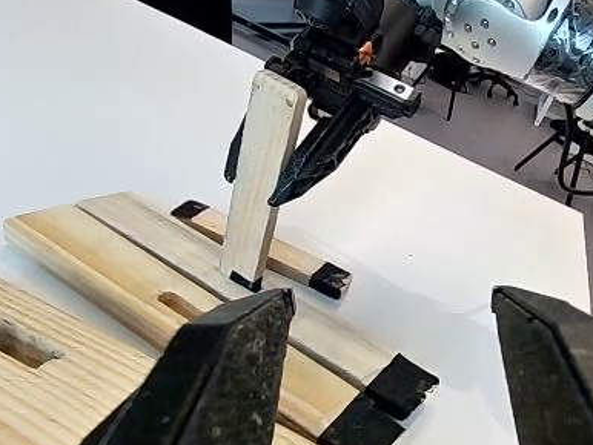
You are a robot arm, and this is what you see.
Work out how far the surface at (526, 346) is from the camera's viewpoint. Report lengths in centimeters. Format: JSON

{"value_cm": 7.3}

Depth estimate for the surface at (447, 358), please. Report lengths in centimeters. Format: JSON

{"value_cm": 31.1}

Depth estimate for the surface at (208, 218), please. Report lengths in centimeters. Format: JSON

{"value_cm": 34.2}

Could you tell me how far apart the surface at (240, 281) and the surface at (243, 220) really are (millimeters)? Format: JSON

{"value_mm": 39}

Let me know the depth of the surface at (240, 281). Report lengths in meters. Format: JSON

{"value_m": 0.284}

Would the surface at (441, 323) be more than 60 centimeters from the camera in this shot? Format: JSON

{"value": false}

